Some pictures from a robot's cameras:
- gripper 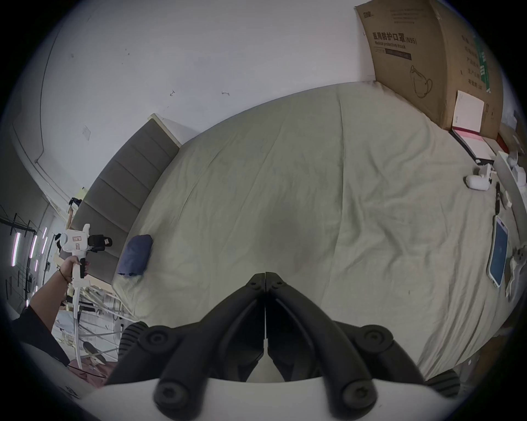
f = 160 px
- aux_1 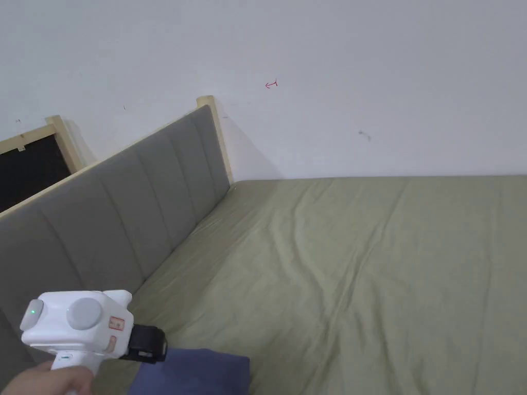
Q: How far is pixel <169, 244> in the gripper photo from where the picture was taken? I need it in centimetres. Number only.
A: 42.2
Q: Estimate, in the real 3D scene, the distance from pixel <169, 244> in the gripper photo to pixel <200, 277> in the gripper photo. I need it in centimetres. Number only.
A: 19.5
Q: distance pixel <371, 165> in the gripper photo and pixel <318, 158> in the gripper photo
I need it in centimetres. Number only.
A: 12.9
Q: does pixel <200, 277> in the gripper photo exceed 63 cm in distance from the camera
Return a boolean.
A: False
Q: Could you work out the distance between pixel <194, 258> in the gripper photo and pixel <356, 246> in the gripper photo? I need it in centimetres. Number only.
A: 35.0
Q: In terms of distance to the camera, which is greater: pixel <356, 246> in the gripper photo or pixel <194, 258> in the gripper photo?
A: pixel <194, 258> in the gripper photo
